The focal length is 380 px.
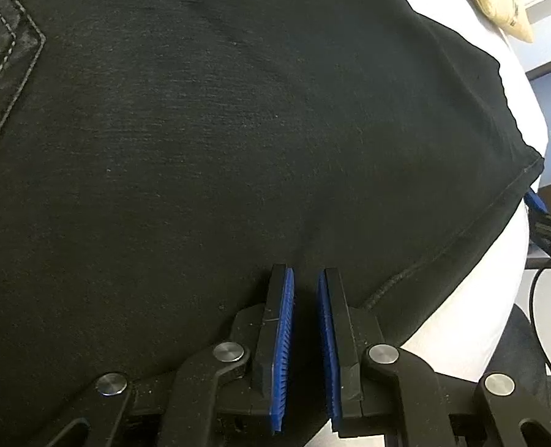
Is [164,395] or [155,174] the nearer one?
[164,395]

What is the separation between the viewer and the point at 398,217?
0.16m

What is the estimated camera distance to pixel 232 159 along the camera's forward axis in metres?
0.12

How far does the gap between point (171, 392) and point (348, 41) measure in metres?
0.17

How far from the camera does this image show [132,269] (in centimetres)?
9.1

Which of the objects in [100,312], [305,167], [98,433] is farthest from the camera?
[305,167]

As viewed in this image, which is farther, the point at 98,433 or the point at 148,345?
the point at 148,345

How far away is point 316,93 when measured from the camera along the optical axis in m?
0.14

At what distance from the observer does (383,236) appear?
0.15m

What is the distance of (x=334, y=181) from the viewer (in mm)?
141

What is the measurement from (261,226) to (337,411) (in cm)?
6.4

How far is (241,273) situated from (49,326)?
57 millimetres

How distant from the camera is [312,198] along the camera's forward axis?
0.13 meters

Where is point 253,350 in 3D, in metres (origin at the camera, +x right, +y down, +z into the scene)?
(-0.005, 0.029, 0.083)

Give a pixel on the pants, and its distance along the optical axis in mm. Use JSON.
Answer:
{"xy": [168, 83], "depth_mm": 106}

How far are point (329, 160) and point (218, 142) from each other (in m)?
0.05

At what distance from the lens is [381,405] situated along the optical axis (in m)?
0.07

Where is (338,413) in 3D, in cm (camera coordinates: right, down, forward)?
(1.2, 3.8, 6.7)
